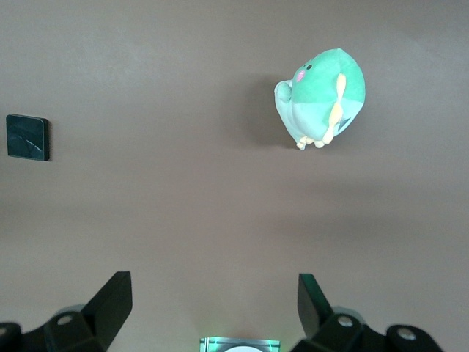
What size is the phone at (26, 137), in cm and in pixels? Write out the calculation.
True span ≈ 8.1 cm
Endpoints: (6, 137), (49, 137)
Span in the image = 49 − 6 = 43 px
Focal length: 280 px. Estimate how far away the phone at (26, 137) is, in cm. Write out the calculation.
Distance = focal length × true span ÷ span in the image = 280 × 8.1 ÷ 43 = 52.7 cm
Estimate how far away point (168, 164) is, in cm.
58.2
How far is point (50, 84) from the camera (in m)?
0.55
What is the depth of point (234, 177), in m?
0.59
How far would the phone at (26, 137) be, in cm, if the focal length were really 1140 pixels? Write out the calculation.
Distance = focal length × true span ÷ span in the image = 1140 × 8.1 ÷ 43 = 214.7 cm
